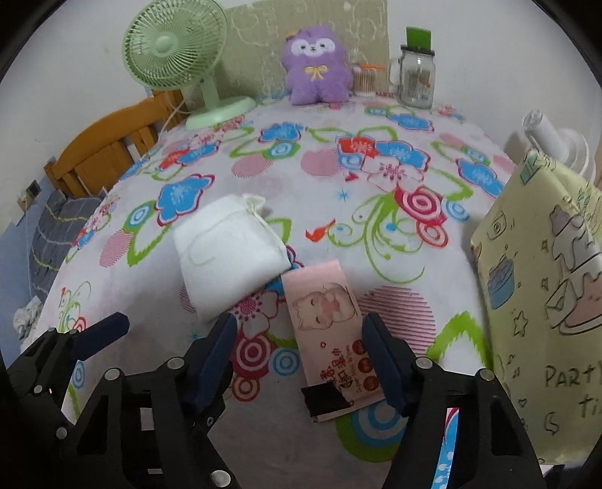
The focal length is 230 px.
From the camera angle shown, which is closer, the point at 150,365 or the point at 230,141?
the point at 150,365

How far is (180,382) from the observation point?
0.065 metres

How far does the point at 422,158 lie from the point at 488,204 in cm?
9.8

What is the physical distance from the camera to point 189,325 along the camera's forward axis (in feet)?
0.473

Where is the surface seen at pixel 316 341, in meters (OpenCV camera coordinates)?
(0.009, 0.046, 0.120)

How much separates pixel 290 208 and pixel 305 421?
0.165 meters

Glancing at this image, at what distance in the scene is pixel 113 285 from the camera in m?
0.175

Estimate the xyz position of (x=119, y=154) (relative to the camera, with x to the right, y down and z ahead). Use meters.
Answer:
(-0.648, -0.372, 0.587)

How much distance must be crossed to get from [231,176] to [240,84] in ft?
1.408

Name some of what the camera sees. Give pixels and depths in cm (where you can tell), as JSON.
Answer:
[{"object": "yellow patterned bin", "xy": [546, 286]}, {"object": "purple plush toy", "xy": [316, 72], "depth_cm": 34.2}, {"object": "drawstring", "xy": [215, 229], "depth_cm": 15.7}]

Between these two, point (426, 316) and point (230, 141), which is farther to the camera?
point (230, 141)

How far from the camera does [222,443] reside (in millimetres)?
95

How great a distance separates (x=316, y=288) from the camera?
0.140 metres

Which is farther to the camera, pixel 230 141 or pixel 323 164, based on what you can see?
pixel 230 141

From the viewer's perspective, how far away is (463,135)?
28.1 centimetres

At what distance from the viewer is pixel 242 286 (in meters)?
0.138

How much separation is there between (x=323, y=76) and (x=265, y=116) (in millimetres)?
143

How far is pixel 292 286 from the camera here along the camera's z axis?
14.5 centimetres
